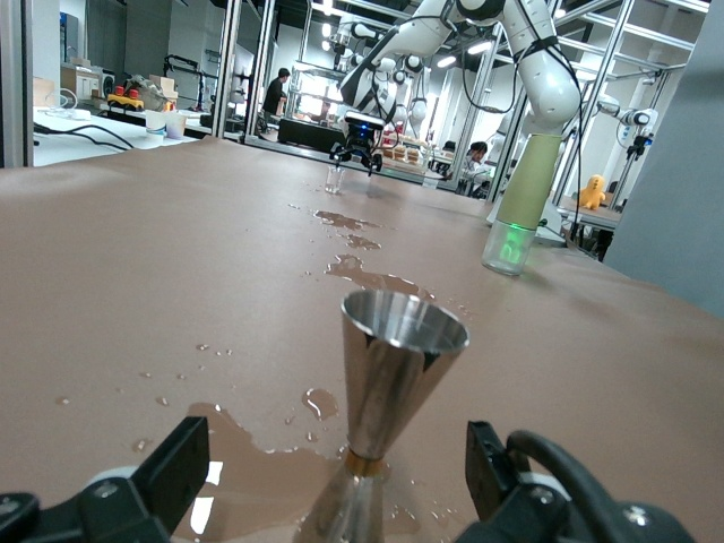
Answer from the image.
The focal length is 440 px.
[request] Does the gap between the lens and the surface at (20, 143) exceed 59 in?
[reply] nope
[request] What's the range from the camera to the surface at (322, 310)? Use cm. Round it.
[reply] 43
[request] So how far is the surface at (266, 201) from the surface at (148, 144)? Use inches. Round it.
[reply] 26
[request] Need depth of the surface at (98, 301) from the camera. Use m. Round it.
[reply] 0.35
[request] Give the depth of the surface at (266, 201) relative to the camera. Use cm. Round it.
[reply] 85
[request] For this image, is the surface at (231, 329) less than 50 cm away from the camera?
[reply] yep
